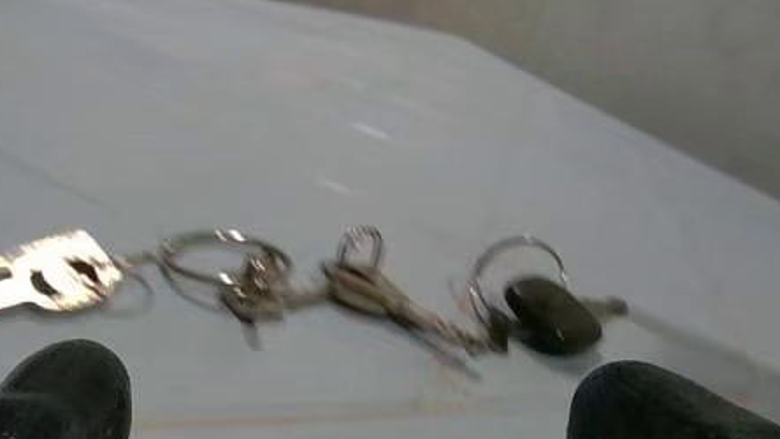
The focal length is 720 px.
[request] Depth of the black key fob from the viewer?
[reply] 0.236m
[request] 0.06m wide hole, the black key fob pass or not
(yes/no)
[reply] Yes
